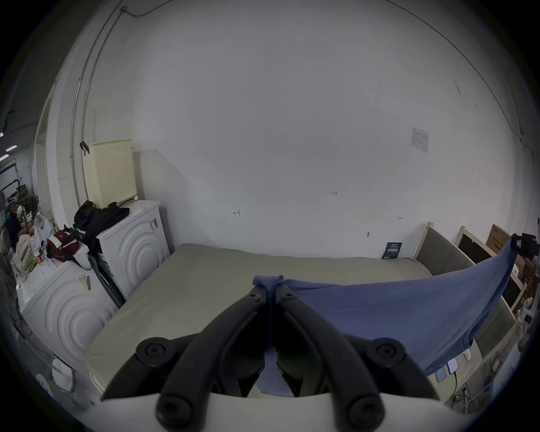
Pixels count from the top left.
I'd like the distance from the camera to the point at <274, 182>. Use mm. Return JSON.
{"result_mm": 1003}
I'd like the distance from the camera to the point at <267, 219>. Use mm. Return JSON.
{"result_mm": 1099}
I'd like the distance from the camera to the point at <341, 274>. Use mm. Return JSON.
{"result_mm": 920}
I'd like the distance from the camera to the point at <242, 147>. Use mm. Return JSON.
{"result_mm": 937}
